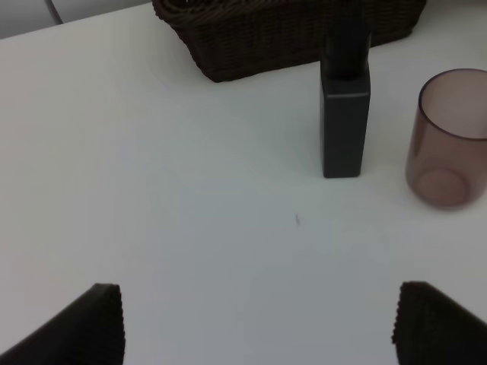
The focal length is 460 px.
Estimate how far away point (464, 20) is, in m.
0.532
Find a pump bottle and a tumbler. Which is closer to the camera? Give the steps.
Pump bottle: pixel (346, 122), depth ≈ 36.3 cm
Tumbler: pixel (449, 140), depth ≈ 31.5 cm
Comparison: 31.5 < 36.3
Closer: tumbler
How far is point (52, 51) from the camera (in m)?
0.577
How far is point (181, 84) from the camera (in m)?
0.520
